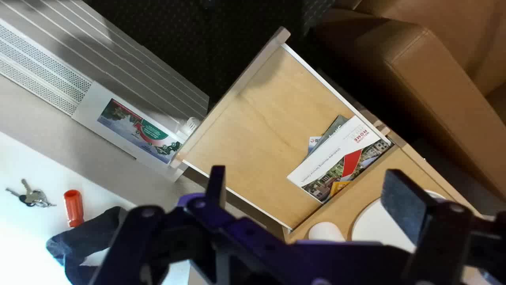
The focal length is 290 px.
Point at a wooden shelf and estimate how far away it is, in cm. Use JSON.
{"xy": [253, 119], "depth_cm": 65.5}
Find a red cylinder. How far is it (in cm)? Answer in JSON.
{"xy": [74, 208], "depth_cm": 59.2}
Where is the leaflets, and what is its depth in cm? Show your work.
Position in the image: (340, 158)
Endpoints: (304, 189), (372, 130)
Size in the image = sqrt((372 - 304)^2 + (189 - 130)^2) = 90 px
True size: about 22.1 cm
Depth = focal length * true size / size in the image = 290 * 22.1 / 90 = 71.2 cm
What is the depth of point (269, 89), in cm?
62.7
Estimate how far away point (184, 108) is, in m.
0.901
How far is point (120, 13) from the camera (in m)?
1.130
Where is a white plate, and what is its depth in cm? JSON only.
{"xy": [375, 227], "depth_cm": 76.6}
